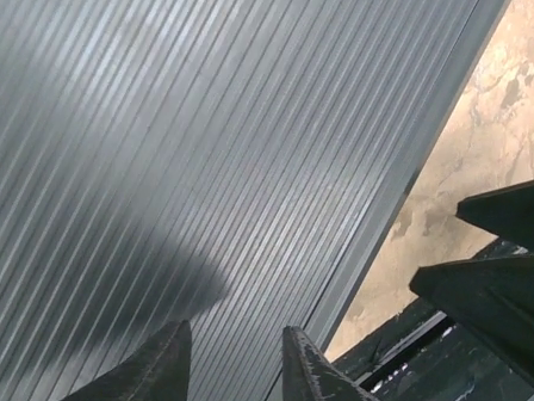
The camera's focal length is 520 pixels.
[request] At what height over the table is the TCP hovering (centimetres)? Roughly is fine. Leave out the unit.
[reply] 3
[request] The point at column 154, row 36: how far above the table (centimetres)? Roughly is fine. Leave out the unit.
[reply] 0
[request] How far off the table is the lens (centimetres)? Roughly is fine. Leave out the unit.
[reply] 15
